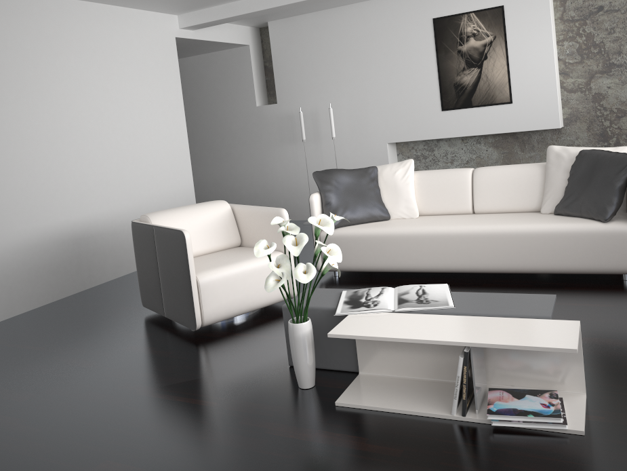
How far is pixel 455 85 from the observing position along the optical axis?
625 cm

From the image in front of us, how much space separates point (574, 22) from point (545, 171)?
2.40 m

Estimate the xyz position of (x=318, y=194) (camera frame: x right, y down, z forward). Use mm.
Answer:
(37, -318, 4610)

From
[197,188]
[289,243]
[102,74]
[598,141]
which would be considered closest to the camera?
[289,243]

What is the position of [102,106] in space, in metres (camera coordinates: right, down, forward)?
(-1.91, -1.16, 5.30)

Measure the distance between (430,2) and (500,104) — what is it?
133 cm

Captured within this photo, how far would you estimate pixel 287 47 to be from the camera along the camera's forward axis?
709 centimetres

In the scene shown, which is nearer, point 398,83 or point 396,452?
point 396,452

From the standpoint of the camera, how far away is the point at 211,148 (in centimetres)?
795

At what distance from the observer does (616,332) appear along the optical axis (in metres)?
3.05

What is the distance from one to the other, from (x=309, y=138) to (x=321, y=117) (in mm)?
311

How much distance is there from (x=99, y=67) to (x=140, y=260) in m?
2.15

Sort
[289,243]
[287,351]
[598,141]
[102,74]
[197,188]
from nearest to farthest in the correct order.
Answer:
[289,243] < [287,351] < [102,74] < [598,141] < [197,188]

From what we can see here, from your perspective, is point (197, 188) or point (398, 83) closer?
point (398, 83)

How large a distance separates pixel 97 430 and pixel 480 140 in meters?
5.11

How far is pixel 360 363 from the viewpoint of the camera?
2.88 meters

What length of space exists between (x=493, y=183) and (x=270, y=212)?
5.73 feet

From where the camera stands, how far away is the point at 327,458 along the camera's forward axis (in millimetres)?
2268

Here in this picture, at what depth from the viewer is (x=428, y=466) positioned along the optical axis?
2148 millimetres

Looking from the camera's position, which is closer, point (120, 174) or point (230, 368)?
point (230, 368)

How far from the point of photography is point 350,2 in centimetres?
647

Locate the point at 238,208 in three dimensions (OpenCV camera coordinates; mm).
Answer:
(-546, -198, 4380)

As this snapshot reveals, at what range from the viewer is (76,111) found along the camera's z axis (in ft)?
16.6
